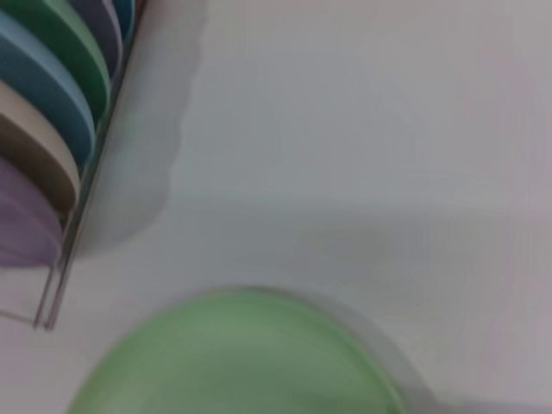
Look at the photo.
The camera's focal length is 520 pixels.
Query: Camera distance of the plate at (x=241, y=359) in cm? Leave out the unit.
Result: 28.9
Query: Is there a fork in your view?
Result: No, there isn't.
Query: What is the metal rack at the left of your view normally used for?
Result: Holding dishes, often while they dry.
Query: So how far is the plate at (x=241, y=359) from the surface at (x=480, y=198) in cm? Leave out the unit.
Result: 16.1
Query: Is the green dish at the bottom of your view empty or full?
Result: The part in view is empty.
